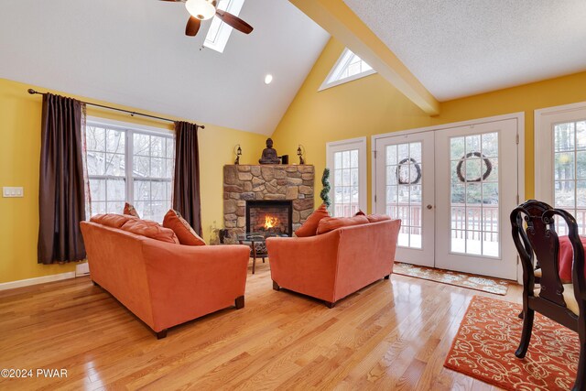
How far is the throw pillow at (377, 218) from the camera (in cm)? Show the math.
Opposite edges: (367, 218), (391, 218)
Physical span ≈ 30.4 cm
Span in the image = 391 - 367 = 24 px
Focal length ≈ 270 px
Depth = focal length * physical span / span in the image = 270 * 30.4 / 24 = 342.0 cm
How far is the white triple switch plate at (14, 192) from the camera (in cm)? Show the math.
Opposite edges: (2, 192), (23, 192)
Physical span ≈ 26.5 cm
Span in the image = 23 - 2 = 21 px
Depth = focal length * physical span / span in the image = 270 * 26.5 / 21 = 340.7 cm
